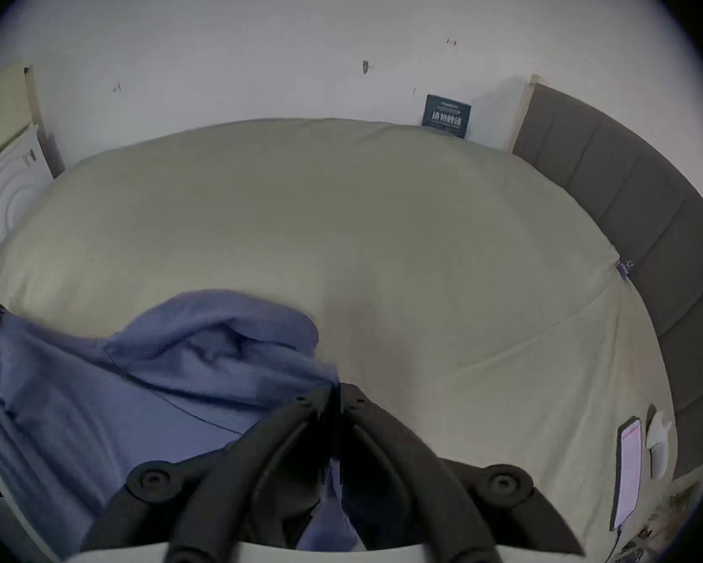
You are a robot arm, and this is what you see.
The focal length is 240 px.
In this photo, of the spot at pixel column 546, row 306 and the spot at pixel column 418, row 82, the one closer to the camera is the spot at pixel column 546, row 306.
The range from the camera to the spot at pixel column 177, row 113 is 581 mm.
Of the two, the spot at pixel column 333, row 184 and the spot at pixel column 256, row 243, the one nearest the camera is the spot at pixel column 256, row 243.
The spot at pixel column 213, row 175 appears at a camera distance of 355 mm.
The vector from the spot at pixel column 256, row 243 to the spot at pixel column 546, row 306 has a length of 358 mm.
